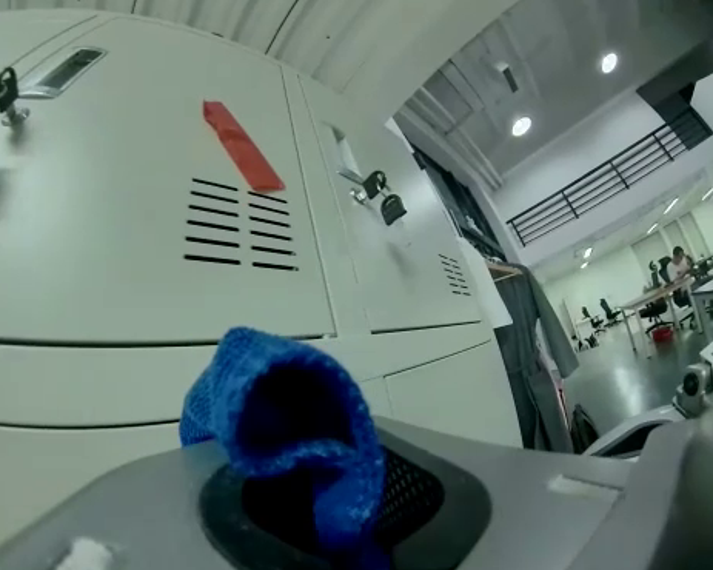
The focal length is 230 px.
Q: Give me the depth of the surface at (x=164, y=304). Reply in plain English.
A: From where the picture was taken, the surface at (x=164, y=304) is about 8.1 centimetres away.
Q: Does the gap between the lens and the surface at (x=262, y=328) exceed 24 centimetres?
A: No
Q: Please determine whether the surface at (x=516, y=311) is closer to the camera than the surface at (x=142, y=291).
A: No
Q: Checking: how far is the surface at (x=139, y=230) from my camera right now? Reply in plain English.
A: The image puts the surface at (x=139, y=230) at a depth of 8.3 centimetres.
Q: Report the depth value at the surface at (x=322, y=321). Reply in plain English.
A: The distance between the camera and the surface at (x=322, y=321) comes out to 13.6 centimetres.
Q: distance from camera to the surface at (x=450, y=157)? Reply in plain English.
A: From the lens, the surface at (x=450, y=157) is about 479.5 centimetres away.
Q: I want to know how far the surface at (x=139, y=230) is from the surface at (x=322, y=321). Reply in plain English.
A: Going straight from the surface at (x=139, y=230) to the surface at (x=322, y=321) covers 11.0 centimetres.
